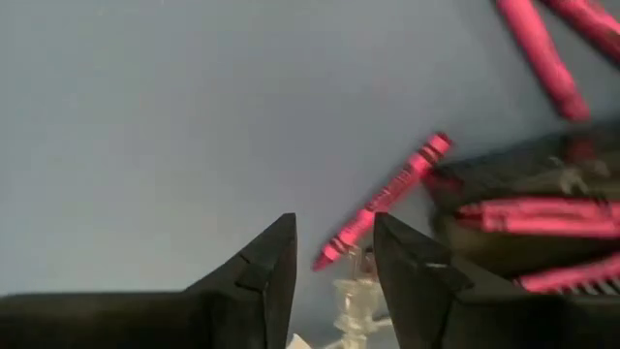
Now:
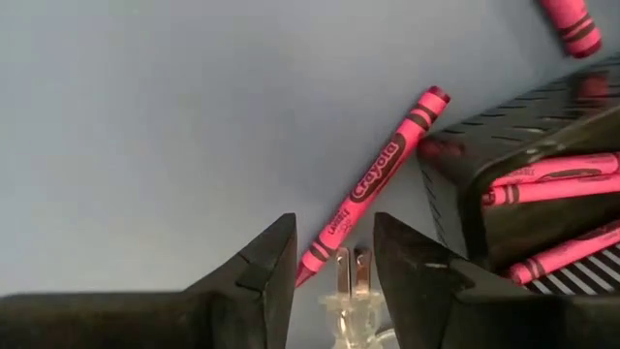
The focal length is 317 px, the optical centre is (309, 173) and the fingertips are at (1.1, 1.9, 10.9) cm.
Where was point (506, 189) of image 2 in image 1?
[496, 219]
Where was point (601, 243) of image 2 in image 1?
[581, 276]
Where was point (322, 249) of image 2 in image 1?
[339, 244]
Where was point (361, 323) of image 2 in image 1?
[363, 304]
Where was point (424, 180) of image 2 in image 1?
[428, 206]
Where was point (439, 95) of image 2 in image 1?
[445, 139]
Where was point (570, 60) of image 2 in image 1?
[560, 120]
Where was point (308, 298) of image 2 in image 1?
[323, 281]
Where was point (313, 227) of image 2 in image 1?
[331, 227]
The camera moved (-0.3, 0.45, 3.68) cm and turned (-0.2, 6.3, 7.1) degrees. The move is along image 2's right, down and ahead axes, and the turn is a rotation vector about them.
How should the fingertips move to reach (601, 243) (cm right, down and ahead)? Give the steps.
Same point in image 1: (581, 276)
Lens distortion: small
Without the rotation = (581, 276) rotated by (0.2, -6.3, -7.1) degrees = (535, 237)
Disparity in x = 535 − 601 = -66 px
Pixels from centre = 535 − 309 = 226 px
Depth = (focal length × move right − pixels from centre × move ahead) / disparity = (317 × (-0.3) − 226 × 3.68) / (-66) = (-95.1 − 831.68) / (-66) = -926.78 / (-66) = 14.0 cm
Right of the camera ≈ 13.1 cm
Down from the camera ≈ 3.1 cm
From the fingertips = (right, down, depth) − fingertips = (13.1, 3.1, 14.0) − (1.1, 1.9, 10.9) = (12.0, 1.2, 3.1) cm
If I closed now, would that point be between the fingertips? no
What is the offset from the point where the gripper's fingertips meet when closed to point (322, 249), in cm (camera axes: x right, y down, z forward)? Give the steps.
Same point in image 1: (339, 244)
Lens distortion: small
Without the rotation = (339, 244) rotated by (0.2, -6.3, -7.1) degrees = (313, 240)
Disparity in x = 313 − 322 = -9 px, too small to triangulate
Depth by eye ≈ 12.1 cm
Right of the camera = (x − centre x) × depth / focal length = (322 − 309) × 12.1 / 317 = 0.5 cm
Down from the camera = (y − centre y) × depth / focal length = (249 − 173) × 12.1 / 317 = 2.9 cm
From the fingertips = (right, down, depth) − fingertips = (0.5, 2.9, 12.1) − (1.1, 1.9, 10.9) = (-0.6, 1.0, 1.2) cm
If I closed now, would that point be between the fingertips? maybe
